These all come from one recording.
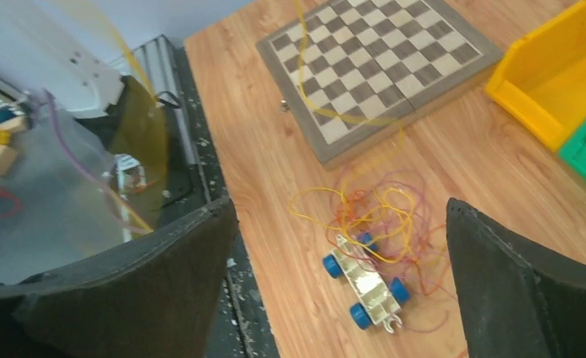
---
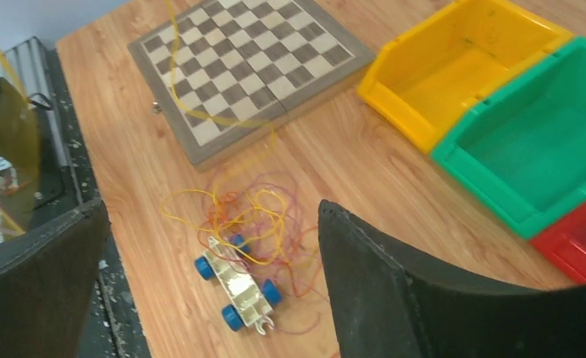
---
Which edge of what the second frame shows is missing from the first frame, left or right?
right

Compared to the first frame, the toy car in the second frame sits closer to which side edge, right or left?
left

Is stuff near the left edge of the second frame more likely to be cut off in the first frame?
no

